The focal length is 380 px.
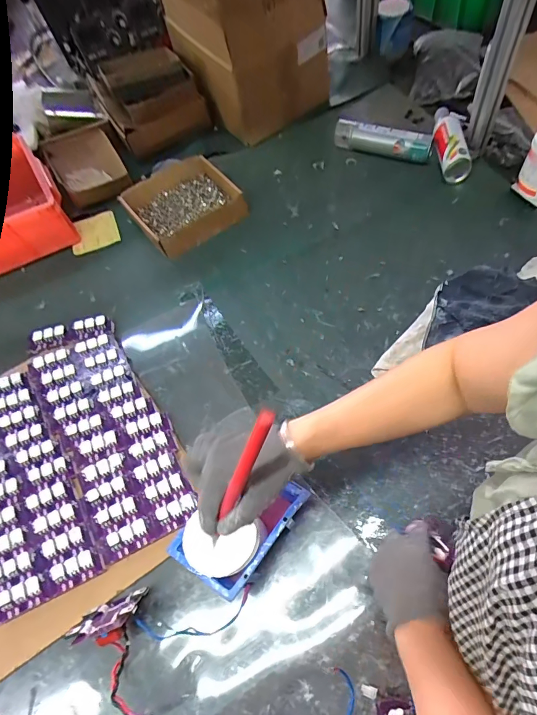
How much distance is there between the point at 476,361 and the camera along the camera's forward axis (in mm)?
329

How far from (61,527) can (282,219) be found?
0.739m

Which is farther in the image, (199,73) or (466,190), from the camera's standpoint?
(199,73)

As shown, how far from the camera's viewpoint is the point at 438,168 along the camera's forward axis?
90.7cm

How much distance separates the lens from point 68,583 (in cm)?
55.1

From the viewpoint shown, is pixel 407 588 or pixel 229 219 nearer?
pixel 407 588

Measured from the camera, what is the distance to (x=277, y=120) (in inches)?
42.84

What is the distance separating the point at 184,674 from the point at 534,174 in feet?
3.565

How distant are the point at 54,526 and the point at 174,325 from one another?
408 millimetres

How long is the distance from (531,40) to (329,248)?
70.8 cm

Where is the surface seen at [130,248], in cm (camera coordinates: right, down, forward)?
(-28.2, -21.6, 93.7)

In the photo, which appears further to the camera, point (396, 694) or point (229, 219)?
point (229, 219)

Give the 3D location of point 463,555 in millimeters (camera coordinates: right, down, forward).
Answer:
(173, 177, 288)

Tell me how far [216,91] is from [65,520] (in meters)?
0.963

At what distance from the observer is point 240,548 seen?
45.4 cm

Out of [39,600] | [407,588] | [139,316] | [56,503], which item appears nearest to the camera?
[407,588]

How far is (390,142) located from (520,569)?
37.85 inches

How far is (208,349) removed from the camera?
0.757 m

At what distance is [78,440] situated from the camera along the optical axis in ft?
2.215

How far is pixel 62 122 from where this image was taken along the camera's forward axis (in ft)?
3.504

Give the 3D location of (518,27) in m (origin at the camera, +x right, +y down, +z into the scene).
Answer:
(0.469, -0.590, 0.756)

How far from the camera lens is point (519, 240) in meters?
0.758

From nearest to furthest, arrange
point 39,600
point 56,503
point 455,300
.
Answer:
1. point 39,600
2. point 56,503
3. point 455,300
